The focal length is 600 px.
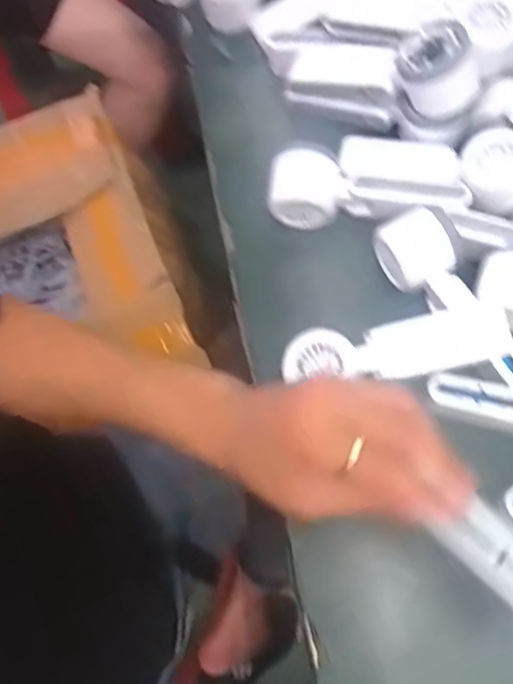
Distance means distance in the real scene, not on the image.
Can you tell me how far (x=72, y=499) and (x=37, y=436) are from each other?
0.240ft

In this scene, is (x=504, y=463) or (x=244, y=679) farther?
(x=244, y=679)

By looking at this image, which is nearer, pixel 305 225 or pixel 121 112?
pixel 305 225

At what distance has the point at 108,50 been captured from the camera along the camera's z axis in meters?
0.839

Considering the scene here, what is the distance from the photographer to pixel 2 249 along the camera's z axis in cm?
92.4

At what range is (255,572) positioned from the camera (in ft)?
2.957

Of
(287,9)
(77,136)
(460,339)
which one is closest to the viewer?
(460,339)

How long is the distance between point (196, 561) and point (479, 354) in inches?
14.74

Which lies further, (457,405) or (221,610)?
(221,610)

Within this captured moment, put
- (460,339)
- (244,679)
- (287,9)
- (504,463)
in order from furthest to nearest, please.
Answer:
(244,679) → (287,9) → (504,463) → (460,339)

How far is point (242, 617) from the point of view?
924 millimetres

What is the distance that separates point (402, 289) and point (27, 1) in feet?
2.657

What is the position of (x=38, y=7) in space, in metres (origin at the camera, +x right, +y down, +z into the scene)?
(-0.339, -0.521, 0.951)

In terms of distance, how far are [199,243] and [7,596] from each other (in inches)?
33.37

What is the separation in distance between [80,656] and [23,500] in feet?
0.524

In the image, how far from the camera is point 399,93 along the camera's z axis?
0.500 meters

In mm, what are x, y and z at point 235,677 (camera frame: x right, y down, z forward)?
(-32, 534, 976)

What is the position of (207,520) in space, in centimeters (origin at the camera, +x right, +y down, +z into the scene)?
(-4.9, 18.3, 62.5)

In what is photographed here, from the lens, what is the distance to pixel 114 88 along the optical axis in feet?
3.126

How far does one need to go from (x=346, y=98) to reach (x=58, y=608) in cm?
55.0

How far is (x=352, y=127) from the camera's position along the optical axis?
1.843 feet

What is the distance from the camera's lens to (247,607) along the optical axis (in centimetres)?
91.9

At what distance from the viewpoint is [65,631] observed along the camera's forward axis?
595mm
